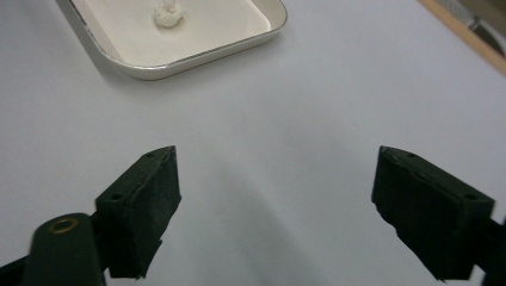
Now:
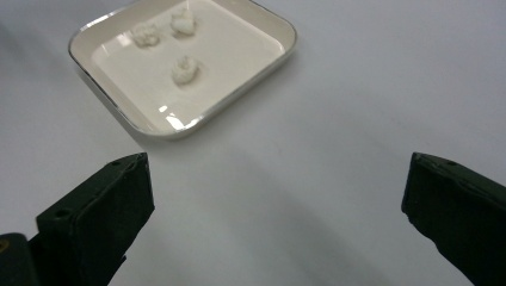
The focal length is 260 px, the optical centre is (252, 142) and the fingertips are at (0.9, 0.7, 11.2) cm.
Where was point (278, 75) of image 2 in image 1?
[260, 50]
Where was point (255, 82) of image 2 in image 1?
[237, 48]
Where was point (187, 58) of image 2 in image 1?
[174, 2]
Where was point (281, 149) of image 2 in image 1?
[245, 118]
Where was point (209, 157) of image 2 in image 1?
[172, 106]
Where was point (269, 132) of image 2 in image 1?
[237, 100]
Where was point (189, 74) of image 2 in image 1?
[172, 19]
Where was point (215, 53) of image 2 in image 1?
[203, 8]
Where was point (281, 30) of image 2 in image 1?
[272, 8]
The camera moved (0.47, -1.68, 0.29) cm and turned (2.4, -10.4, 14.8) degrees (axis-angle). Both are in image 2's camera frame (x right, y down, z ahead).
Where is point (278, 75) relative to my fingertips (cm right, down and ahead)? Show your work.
Same point in image 1: (260, 50)
Lens distortion: small
Without the rotation = (260, 50) rotated by (-2.4, 10.4, -14.8) degrees = (284, 56)
Shift in y = 56 - 75 = -19 px
Pixels from centre = 56 - 142 = -86 px
Depth = (focal length × move down - pixels from centre × move ahead) / shift = (260 × (-1.68) - (-86) × 0.29) / (-19) = (-436.8 - (-24.94)) / (-19) = -411.86 / (-19) = 21.7 cm
Right of the camera = (x - centre x) × depth / focal length = (278 - 252) × 21.7 / 260 = 2.2 cm
Down from the camera = (y - centre y) × depth / focal length = (75 - 142) × 21.7 / 260 = -5.6 cm
From the fingertips = (right, down, depth) - fingertips = (2.2, -5.6, 21.7) - (0.9, 0.7, 11.2) = (1.3, -6.3, 10.5) cm
If I closed now, would that point be between the fingertips? no
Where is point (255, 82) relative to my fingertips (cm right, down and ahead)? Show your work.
Same point in image 1: (237, 48)
Lens distortion: small
Without the rotation = (237, 48) rotated by (-2.4, 10.4, -14.8) degrees = (262, 61)
Shift in y = 61 - 82 = -21 px
Pixels from centre = 61 - 142 = -81 px
Depth = (focal length × move down - pixels from centre × move ahead) / shift = (260 × (-1.68) - (-81) × 0.29) / (-21) = (-436.8 - (-23.49)) / (-21) = -413.31 / (-21) = 19.7 cm
Right of the camera = (x - centre x) × depth / focal length = (255 - 252) × 19.7 / 260 = 0.2 cm
Down from the camera = (y - centre y) × depth / focal length = (82 - 142) × 19.7 / 260 = -4.5 cm
From the fingertips = (right, down, depth) - fingertips = (0.2, -4.5, 19.7) - (0.9, 0.7, 11.2) = (-0.7, -5.2, 8.5) cm
If I closed now, would that point be between the fingertips? no
